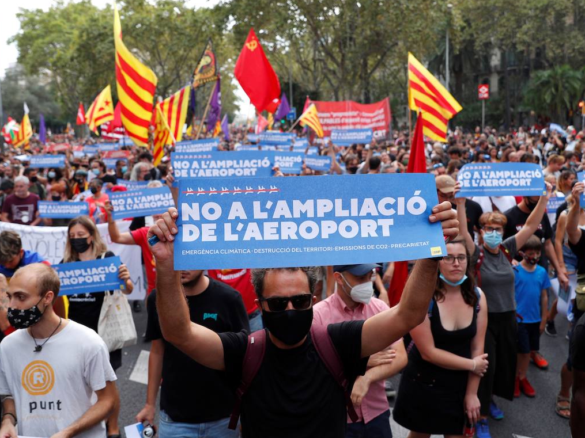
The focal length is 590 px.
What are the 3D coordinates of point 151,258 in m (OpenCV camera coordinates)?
(-1.28, 0.36, 5.40)

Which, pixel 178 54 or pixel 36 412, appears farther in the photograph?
pixel 178 54

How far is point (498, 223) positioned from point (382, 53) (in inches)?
946

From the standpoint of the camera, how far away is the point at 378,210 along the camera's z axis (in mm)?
2107

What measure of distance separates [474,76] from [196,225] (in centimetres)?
5276

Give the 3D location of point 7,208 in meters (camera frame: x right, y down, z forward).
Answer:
(-4.15, -0.15, 8.65)

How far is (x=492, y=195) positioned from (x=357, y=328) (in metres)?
4.01

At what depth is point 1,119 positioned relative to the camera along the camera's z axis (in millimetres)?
25358

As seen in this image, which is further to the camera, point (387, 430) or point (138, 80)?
point (138, 80)

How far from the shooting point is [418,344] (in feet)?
11.5

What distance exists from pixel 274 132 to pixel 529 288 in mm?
10439

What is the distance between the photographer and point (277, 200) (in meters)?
2.12

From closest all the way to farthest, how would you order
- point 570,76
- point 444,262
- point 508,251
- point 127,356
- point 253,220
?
1. point 253,220
2. point 444,262
3. point 508,251
4. point 127,356
5. point 570,76

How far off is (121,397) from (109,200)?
1.93 meters

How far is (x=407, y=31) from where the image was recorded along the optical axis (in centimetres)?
2526

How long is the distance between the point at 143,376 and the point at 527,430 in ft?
11.6

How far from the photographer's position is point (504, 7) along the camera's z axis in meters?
36.5

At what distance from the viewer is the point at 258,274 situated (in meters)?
2.26

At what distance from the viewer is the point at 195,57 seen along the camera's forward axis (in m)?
38.4

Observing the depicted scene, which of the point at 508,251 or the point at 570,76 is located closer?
the point at 508,251

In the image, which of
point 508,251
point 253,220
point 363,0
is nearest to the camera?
point 253,220

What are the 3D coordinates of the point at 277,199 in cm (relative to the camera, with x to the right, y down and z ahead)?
(-5, -7, 212)

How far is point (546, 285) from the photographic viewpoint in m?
5.60
